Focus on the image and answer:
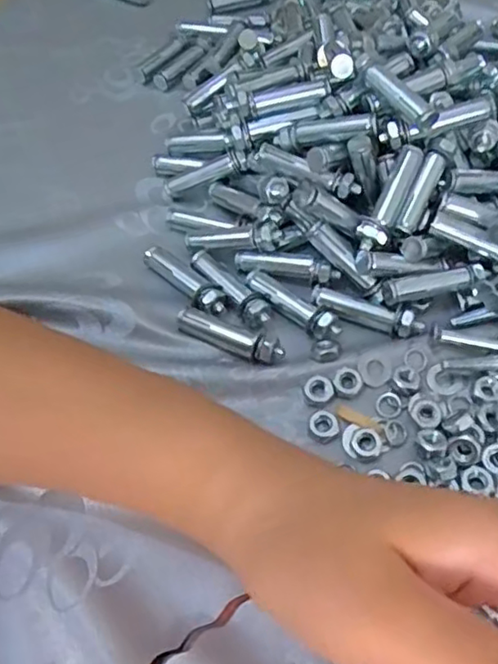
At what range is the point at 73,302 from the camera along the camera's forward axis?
1.025ft

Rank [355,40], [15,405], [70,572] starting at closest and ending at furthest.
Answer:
[15,405] → [70,572] → [355,40]

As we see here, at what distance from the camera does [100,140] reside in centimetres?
39.0

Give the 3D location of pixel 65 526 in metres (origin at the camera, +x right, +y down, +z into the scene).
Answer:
(-0.075, 0.079, 0.258)

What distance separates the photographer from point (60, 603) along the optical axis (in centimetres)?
24.0

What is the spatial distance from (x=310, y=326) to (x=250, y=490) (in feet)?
0.419

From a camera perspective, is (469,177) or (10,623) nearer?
(10,623)

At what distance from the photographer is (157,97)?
0.409m

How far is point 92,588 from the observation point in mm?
242

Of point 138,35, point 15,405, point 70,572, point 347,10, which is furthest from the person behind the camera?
point 138,35

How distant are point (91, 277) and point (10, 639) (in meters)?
0.168

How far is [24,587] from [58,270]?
0.155 meters

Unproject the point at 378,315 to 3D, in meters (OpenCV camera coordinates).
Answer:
(0.064, -0.009, 0.303)

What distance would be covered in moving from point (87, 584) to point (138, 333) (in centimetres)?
11.6

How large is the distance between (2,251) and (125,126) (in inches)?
4.61

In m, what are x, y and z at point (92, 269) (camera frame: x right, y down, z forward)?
(-0.083, -0.033, 0.328)

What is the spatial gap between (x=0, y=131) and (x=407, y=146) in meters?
0.261

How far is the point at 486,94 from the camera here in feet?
1.118

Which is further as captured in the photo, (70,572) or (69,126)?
(69,126)

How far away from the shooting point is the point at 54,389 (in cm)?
22.6

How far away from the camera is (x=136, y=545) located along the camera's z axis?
0.830 feet

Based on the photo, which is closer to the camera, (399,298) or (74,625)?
(74,625)

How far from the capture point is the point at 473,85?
33.8 cm
